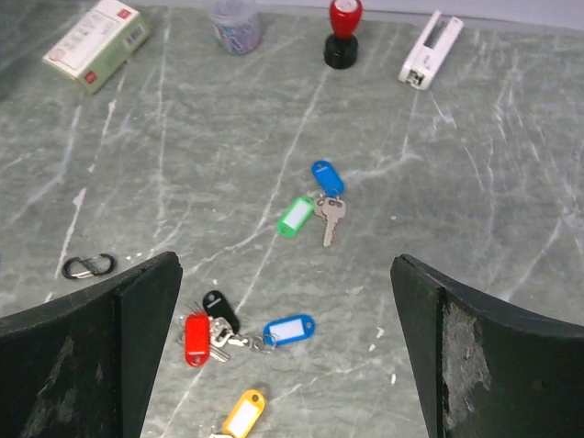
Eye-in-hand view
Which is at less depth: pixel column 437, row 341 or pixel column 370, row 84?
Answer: pixel column 437, row 341
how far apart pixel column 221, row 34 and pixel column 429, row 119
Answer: 10.4 in
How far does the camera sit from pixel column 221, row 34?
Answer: 16.7 in
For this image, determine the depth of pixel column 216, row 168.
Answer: 15.7 in
